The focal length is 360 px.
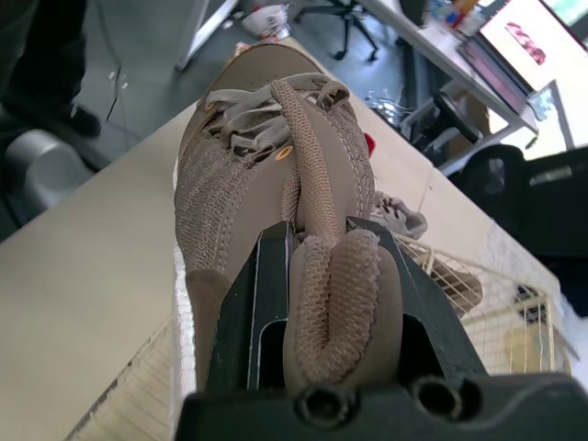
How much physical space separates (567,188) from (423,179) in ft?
2.117

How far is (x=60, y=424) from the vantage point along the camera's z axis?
0.271 m

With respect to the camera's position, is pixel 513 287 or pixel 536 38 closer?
pixel 513 287

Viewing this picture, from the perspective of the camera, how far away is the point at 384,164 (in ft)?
2.128

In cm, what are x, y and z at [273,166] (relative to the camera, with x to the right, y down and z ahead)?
(-0.7, -1.7, 11.6)

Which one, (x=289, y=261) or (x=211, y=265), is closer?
(x=289, y=261)

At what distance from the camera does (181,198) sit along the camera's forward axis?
143mm

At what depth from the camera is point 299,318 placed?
0.061 metres

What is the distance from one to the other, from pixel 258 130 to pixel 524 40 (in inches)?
60.23

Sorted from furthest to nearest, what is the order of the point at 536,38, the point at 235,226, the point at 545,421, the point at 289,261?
the point at 536,38
the point at 235,226
the point at 289,261
the point at 545,421

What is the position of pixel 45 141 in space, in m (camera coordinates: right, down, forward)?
(-0.318, -0.099, 0.453)

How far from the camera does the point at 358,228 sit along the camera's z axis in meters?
0.085

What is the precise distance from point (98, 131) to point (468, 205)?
3.601 ft

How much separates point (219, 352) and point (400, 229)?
0.474 metres

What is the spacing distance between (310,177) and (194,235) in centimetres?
5.4

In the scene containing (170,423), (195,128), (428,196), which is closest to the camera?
(195,128)

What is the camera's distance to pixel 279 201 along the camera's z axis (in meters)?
0.107

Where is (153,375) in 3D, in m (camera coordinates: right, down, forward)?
(-0.125, 0.138, 0.316)

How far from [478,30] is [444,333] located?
1.573 metres

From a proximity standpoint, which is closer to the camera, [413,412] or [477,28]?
[413,412]

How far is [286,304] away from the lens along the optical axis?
6.2 centimetres

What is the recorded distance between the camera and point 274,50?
0.602 ft

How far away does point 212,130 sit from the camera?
155 millimetres
